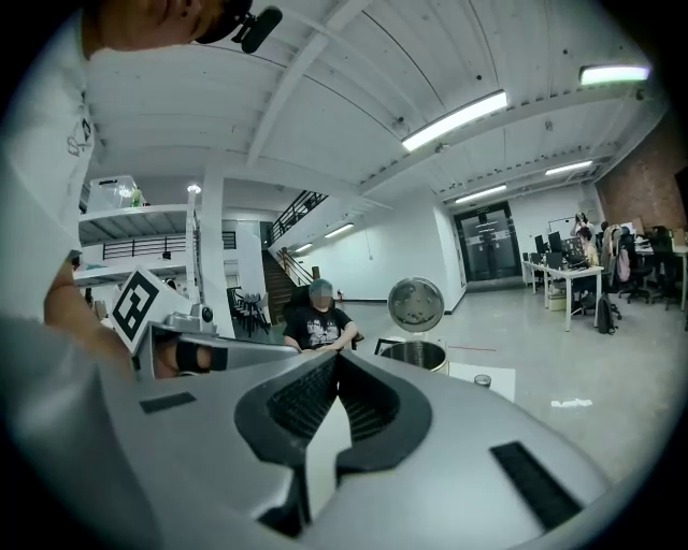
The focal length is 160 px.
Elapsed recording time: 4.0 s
Of the point at [395, 181] and the point at [203, 266], which sits deeper in the scene?
point at [395, 181]
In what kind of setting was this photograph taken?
It was taken in a large indoor workspace with desks, a white ceiling and a pale, smooth floor.
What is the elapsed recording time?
The elapsed recording time is 4.0 seconds.
how far away is the spot at pixel [417, 355] from the camera in this shot
[m] Digits only.
0.33
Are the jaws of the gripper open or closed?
Mostly closed, with the tips together.
Please tell me the depth of the point at [217, 347] as seen from the camera. [m] Digits only.
0.11
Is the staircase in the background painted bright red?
No, it is not.
